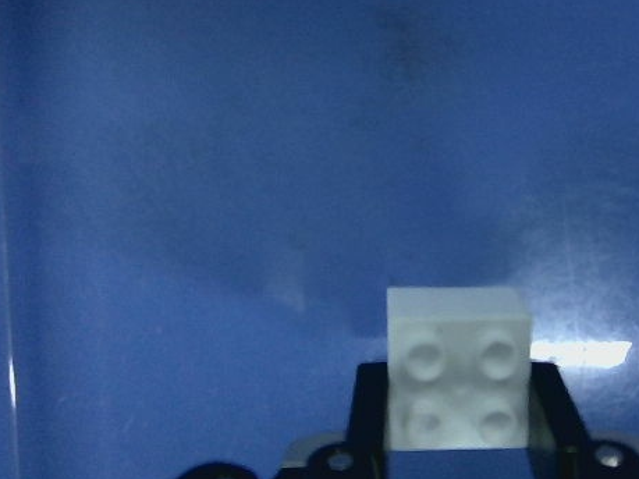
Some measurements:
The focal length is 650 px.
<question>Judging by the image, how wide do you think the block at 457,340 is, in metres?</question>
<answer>0.032 m</answer>
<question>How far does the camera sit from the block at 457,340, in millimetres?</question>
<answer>144 mm</answer>
